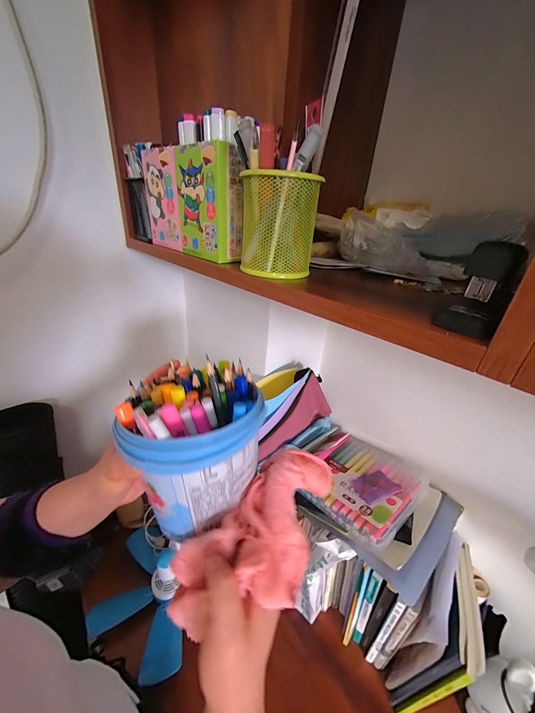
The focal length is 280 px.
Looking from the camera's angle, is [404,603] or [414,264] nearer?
[414,264]

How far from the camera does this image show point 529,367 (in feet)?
0.517

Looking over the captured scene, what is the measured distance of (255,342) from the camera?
2.240 ft

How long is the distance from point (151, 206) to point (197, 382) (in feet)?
1.109

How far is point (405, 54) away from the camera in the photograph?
391 mm

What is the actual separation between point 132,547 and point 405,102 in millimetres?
1042

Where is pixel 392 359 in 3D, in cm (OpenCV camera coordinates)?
(30.1, 0.7, 66.6)

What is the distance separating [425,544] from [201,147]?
659 mm

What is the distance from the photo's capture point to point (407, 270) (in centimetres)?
32.3

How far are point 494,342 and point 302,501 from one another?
47.4 centimetres

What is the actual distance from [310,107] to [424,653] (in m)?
0.774

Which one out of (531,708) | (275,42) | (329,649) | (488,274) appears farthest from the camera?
(329,649)

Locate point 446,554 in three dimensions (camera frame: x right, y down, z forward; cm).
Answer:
(29.6, 32.8, 45.6)

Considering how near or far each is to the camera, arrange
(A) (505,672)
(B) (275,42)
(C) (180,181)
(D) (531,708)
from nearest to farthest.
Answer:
(B) (275,42), (C) (180,181), (D) (531,708), (A) (505,672)

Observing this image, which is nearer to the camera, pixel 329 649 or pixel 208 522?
pixel 208 522

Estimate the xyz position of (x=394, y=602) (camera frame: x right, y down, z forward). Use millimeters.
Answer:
(214, 415, 464)

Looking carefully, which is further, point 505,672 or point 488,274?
point 505,672

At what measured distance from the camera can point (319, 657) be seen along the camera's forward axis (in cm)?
57.6

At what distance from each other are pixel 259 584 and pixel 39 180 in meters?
0.561

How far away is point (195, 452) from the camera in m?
0.202

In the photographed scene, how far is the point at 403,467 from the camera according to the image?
54.1 centimetres

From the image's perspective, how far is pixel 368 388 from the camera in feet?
2.255

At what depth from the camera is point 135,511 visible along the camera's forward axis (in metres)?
0.725
